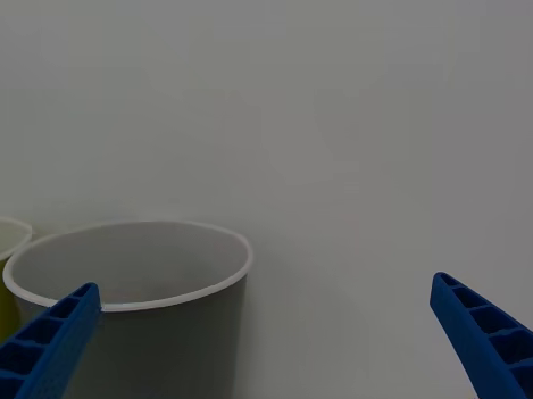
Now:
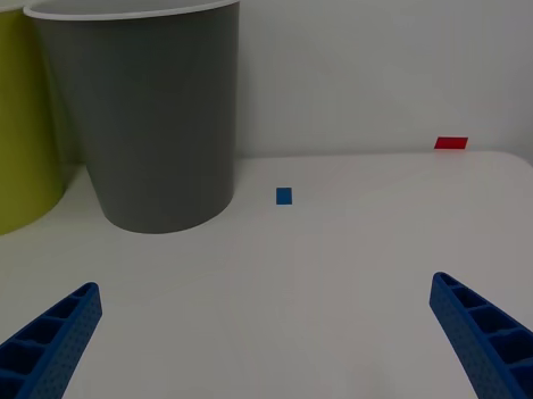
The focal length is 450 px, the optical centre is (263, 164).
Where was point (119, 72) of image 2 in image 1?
[99, 363]
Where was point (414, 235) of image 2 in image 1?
out of view
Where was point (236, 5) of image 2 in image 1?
[244, 277]
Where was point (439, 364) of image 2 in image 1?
out of view
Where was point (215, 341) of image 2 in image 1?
out of view
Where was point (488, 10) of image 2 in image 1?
[521, 267]
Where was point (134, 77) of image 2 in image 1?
[115, 369]
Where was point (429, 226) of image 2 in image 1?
out of view
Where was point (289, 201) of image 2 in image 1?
out of view
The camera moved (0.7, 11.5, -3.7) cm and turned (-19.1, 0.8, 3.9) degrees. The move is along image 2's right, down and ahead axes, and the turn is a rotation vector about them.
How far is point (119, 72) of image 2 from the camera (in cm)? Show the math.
Same point in image 1: (99, 363)
Lens distortion: small
Without the rotation = (99, 363) rotated by (19.1, -0.8, -3.9) degrees = (114, 212)
Parallax in y = 212 − 72 = 140 px
Pixels from centre = 212 − 164 = 48 px
Depth = (focal length × move down − pixels from centre × move ahead) / parallax = (450 × 11.5 − 48 × (-3.7)) / 140 = (5175 − (-177.6)) / 140 = 5352.6 / 140 = 38.2 cm
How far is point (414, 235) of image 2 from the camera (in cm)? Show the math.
Same point in image 1: out of view, so can't triangulate
Depth ≈ 46.1 cm
